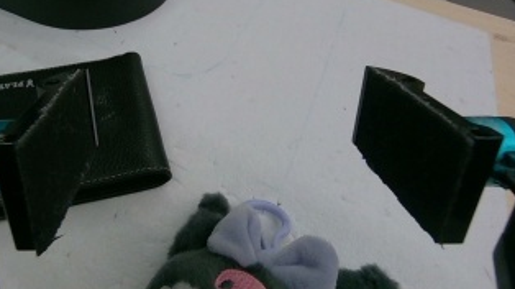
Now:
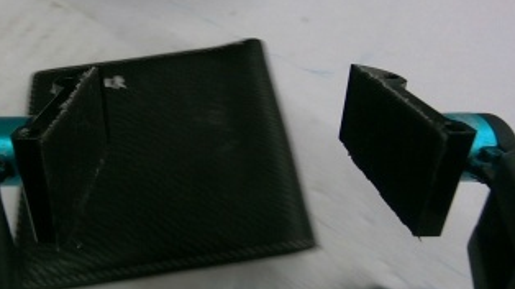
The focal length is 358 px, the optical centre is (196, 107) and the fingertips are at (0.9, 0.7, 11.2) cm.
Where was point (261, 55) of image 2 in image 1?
[138, 62]
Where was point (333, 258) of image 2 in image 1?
[187, 188]
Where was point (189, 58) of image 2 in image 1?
[83, 66]
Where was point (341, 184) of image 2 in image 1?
[195, 142]
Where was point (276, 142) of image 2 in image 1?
[143, 111]
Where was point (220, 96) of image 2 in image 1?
[104, 86]
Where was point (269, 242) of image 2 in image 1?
[135, 168]
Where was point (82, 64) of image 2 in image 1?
[2, 75]
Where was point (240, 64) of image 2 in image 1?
[120, 67]
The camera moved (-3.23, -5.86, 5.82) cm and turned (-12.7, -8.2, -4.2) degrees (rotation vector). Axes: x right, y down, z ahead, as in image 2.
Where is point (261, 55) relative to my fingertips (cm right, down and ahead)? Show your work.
In image 1: (138, 62)
Lens distortion: small
With the camera's turn undone = (138, 62) rotated by (12.7, 8.2, 4.2) degrees = (195, -24)
Disparity in y = -24 − 55 = -79 px
Pixels from centre = -24 − 107 = -131 px
Depth = (focal length × move down − pixels from centre × move ahead) ÷ disparity = (358 × (-5.86) − (-131) × 5.82) ÷ (-79) = (-2097.88 − (-762.42)) ÷ (-79) = -1335.46 ÷ (-79) = 16.9 cm
Right of the camera = (x − centre x) × depth ÷ focal length = (261 − 196) × 16.9 ÷ 358 = 3.1 cm
Down from the camera = (y − centre y) × depth ÷ focal length = (55 − 107) × 16.9 ÷ 358 = -2.5 cm
From the fingertips = (right, down, depth) − fingertips = (3.1, -2.5, 16.9) − (0.9, 0.7, 11.2) = (2.2, -3.2, 5.7) cm
Would closing now pinch that exact spot? no
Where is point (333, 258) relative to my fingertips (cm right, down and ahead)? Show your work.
In image 1: (187, 188)
Lens distortion: small
With the camera's turn undone = (187, 188) rotated by (12.7, 8.2, 4.2) degrees = (235, 108)
Disparity in y = 108 − 258 = -150 px
Pixels from centre = 108 − 107 = 1 px
Depth = (focal length × move down − pixels from centre × move ahead) ÷ disparity = (358 × (-5.86) − 1 × 5.82) ÷ (-150) = (-2097.88 − 5.82) ÷ (-150) = -2103.7 ÷ (-150) = 14.0 cm
Right of the camera = (x − centre x) × depth ÷ focal length = (333 − 196) × 14.0 ÷ 358 = 5.4 cm
Down from the camera = (y − centre y) × depth ÷ focal length = (258 − 107) × 14.0 ÷ 358 = 5.9 cm
From the fingertips = (right, down, depth) − fingertips = (5.4, 5.9, 14.0) − (0.9, 0.7, 11.2) = (4.5, 5.2, 2.8) cm
Would closing now pinch that exact spot? no
